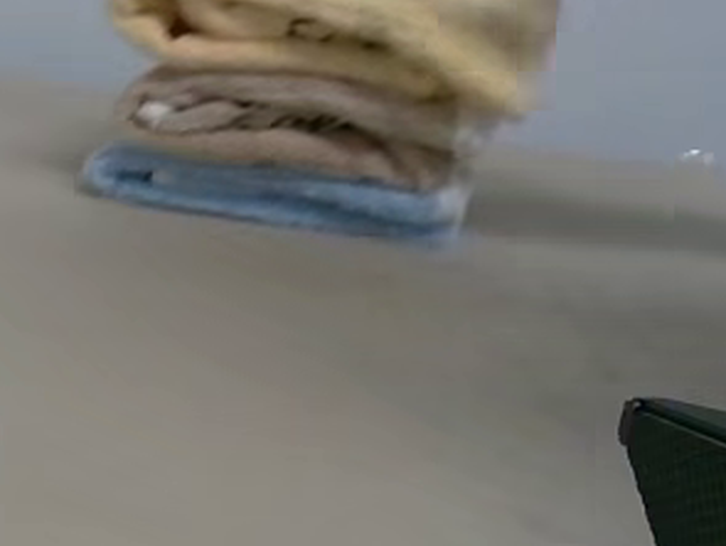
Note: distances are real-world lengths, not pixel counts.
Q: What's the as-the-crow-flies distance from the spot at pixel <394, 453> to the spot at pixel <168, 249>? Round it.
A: 6 in
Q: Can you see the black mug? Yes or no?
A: No
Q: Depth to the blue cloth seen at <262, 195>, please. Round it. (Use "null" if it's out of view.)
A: Roughly 16 in from the viewpoint.
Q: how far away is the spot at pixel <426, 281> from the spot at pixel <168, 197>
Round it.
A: Roughly 5 in.
